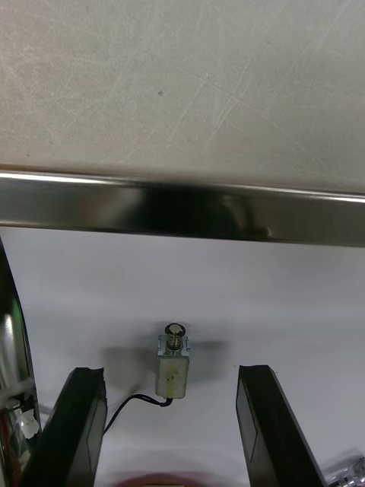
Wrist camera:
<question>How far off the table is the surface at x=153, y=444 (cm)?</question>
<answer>0.0 cm</answer>
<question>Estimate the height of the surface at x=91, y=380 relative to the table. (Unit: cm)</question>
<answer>1.6 cm</answer>
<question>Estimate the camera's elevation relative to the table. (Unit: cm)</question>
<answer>8.8 cm</answer>
